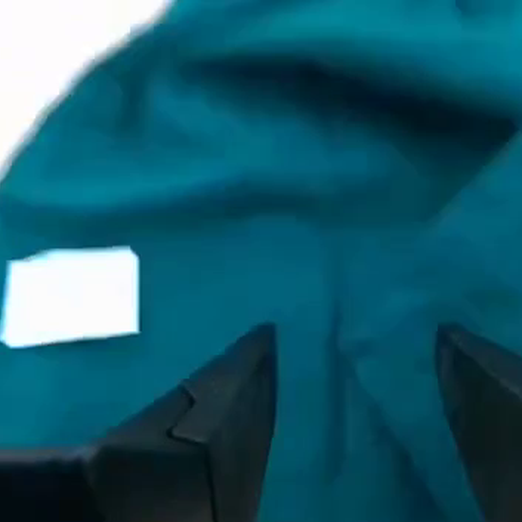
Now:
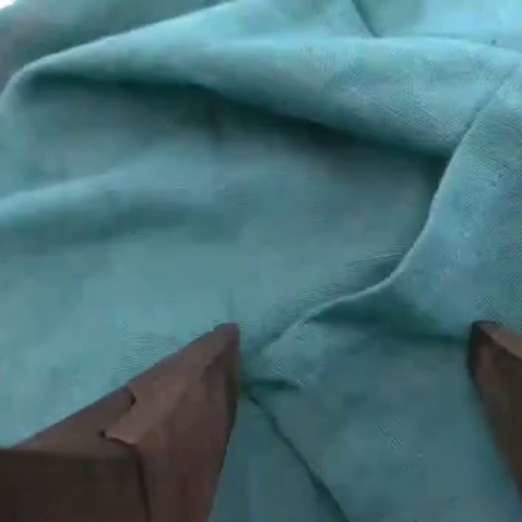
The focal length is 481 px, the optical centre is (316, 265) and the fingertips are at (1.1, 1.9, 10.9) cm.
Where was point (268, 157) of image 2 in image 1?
[370, 144]
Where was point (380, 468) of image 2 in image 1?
[436, 428]
